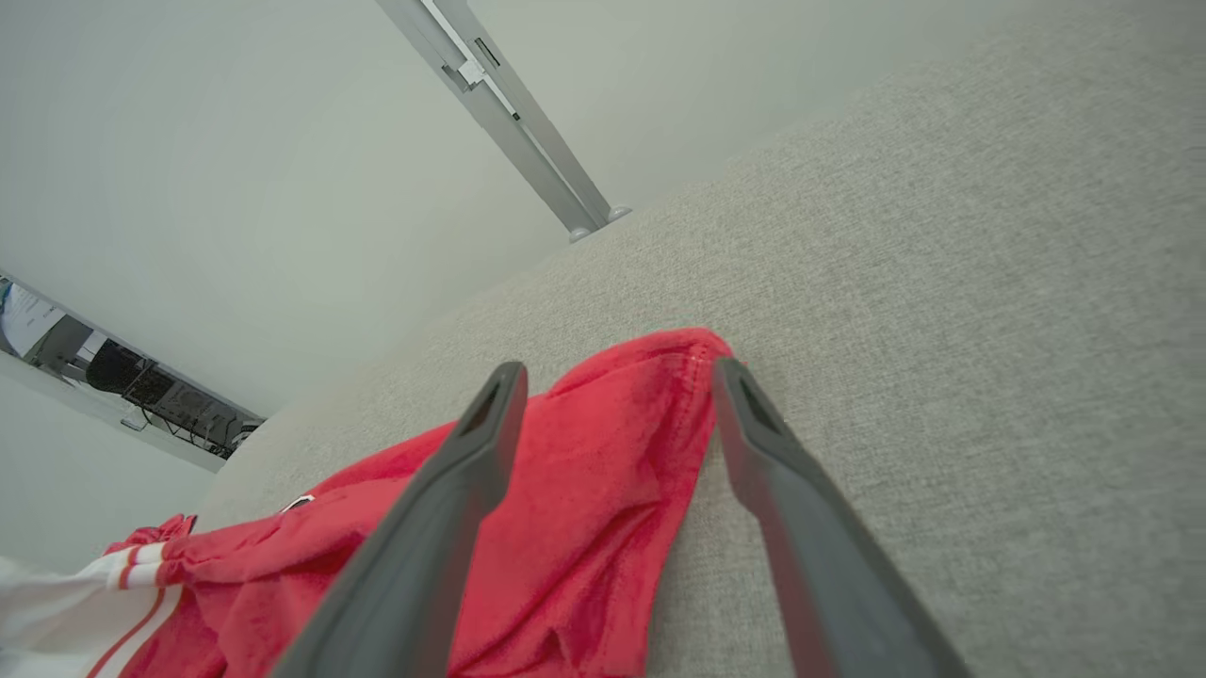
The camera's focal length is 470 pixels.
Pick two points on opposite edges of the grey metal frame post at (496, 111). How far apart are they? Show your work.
Physical size ~ 7.6 cm
Edge pixels: (479, 125), (525, 88)
Size in the image = sqrt((525 - 479)**2 + (125 - 88)**2) = 59 px
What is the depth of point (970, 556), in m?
0.111
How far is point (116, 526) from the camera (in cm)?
75.5
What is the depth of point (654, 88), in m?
0.556
